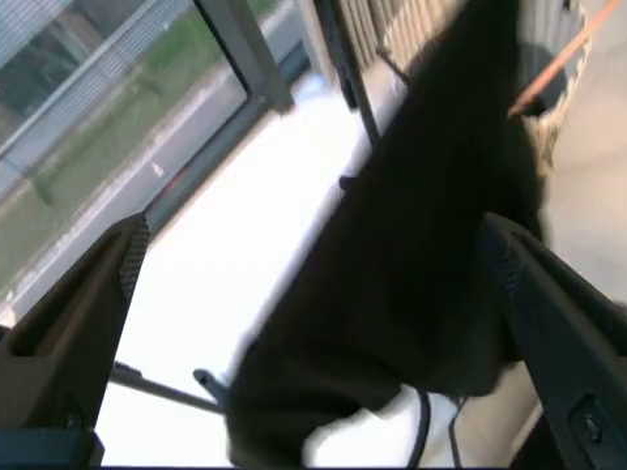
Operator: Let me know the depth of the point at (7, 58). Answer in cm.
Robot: 101.1
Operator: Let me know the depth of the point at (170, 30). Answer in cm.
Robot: 131.2
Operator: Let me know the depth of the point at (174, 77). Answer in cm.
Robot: 139.1
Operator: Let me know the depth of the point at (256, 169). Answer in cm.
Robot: 151.8
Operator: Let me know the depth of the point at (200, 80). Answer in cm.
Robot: 146.8
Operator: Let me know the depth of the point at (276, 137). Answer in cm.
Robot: 156.7
